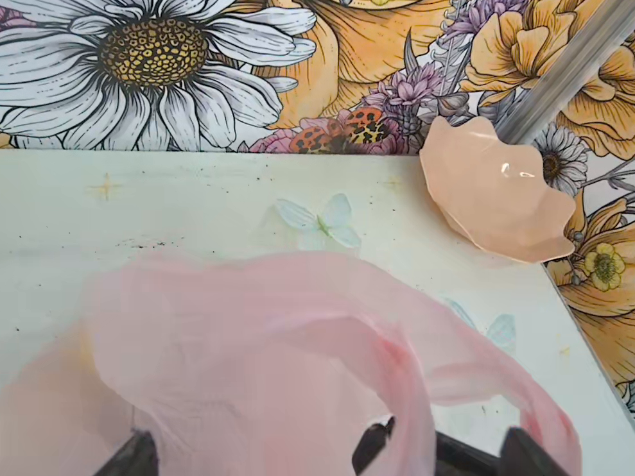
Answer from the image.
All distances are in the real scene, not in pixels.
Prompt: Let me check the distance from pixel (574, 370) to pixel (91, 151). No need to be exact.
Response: 0.64 meters.

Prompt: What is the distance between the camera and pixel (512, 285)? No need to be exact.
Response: 0.60 meters.

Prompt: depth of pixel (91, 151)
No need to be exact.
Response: 0.50 meters.

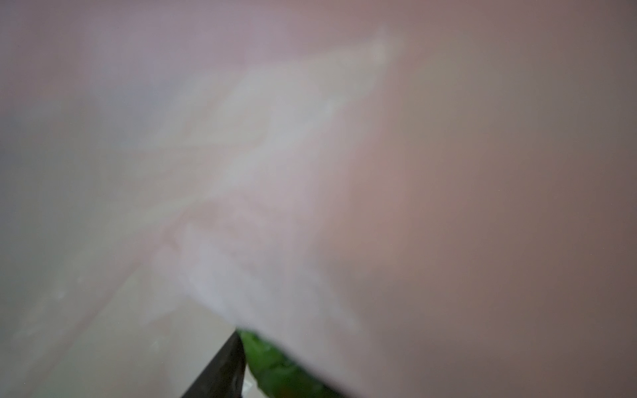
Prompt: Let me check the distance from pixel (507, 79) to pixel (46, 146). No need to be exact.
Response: 0.43 meters.

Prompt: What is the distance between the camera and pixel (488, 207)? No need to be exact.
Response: 0.10 meters.

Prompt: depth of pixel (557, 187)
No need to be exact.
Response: 0.09 meters.

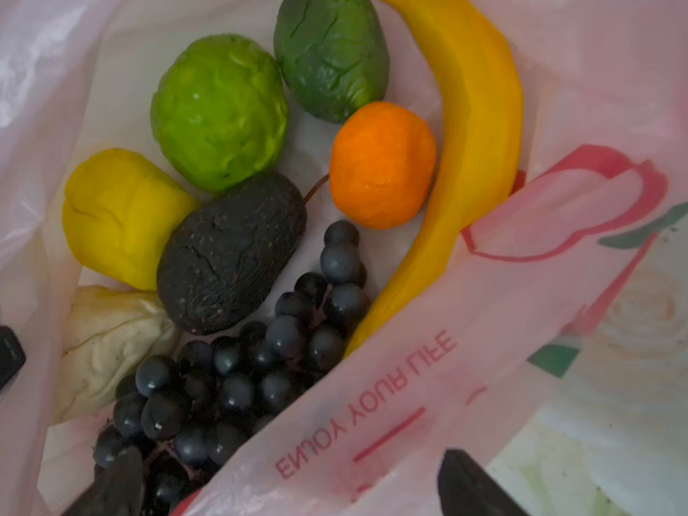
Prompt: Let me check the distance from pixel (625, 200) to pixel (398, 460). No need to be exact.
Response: 0.10 meters.

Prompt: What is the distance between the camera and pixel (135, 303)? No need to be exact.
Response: 0.18 meters.

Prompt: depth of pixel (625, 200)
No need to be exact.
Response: 0.13 meters.

